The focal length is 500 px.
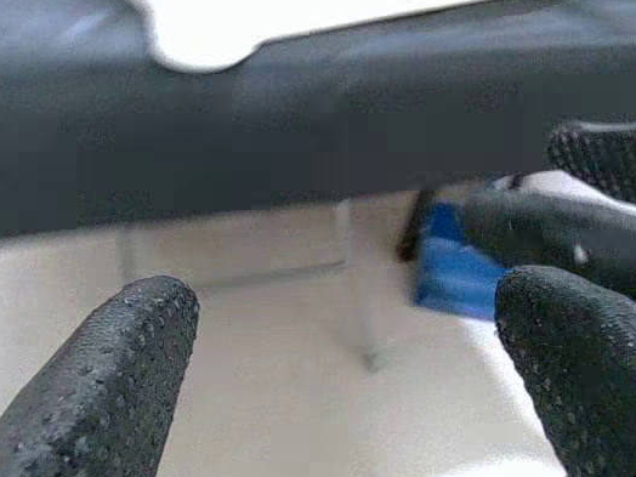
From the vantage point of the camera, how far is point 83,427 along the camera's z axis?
5.9 centimetres

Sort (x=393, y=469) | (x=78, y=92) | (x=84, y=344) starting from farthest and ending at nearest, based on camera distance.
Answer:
1. (x=393, y=469)
2. (x=78, y=92)
3. (x=84, y=344)

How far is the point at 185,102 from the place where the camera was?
0.842 feet

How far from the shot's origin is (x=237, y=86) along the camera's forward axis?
0.865 feet

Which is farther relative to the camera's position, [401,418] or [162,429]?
[401,418]

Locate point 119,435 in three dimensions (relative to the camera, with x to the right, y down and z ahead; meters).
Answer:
(-0.027, 0.027, 0.065)

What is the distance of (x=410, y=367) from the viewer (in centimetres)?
92.8

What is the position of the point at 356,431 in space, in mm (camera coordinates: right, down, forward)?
(66, 335, 842)

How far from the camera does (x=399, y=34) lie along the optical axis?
30.0 centimetres

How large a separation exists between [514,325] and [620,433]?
0.100ft

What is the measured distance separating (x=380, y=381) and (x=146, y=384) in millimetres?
875

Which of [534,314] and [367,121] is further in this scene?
[367,121]

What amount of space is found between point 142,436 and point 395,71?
262 mm

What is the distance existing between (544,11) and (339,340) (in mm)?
714

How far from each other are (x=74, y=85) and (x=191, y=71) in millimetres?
58

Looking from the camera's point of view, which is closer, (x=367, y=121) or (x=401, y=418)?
(x=367, y=121)

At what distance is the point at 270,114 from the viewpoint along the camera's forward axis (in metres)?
0.27

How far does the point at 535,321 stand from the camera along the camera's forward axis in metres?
0.09

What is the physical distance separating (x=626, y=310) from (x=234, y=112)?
22.6 cm

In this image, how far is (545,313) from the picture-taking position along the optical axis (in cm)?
8.6

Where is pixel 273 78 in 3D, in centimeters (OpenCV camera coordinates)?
(-2.4, -8.7, 26.8)

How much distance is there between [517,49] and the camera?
30.5cm

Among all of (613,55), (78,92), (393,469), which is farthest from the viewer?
(393,469)
